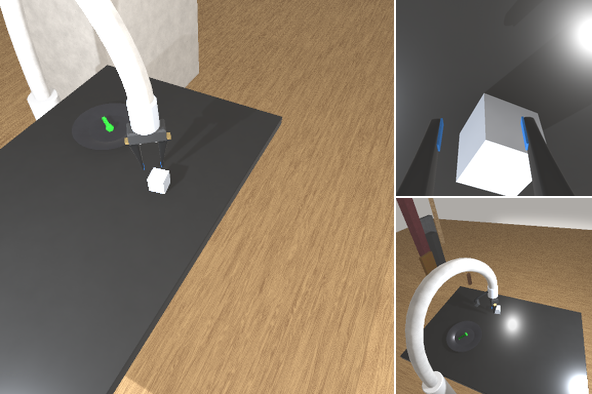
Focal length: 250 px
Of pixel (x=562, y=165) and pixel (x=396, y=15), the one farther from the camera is pixel (x=562, y=165).
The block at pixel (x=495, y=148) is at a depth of 0.13 metres.
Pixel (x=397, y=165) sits 0.20 metres from the camera.
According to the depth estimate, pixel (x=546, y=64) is 0.15 metres from the camera.
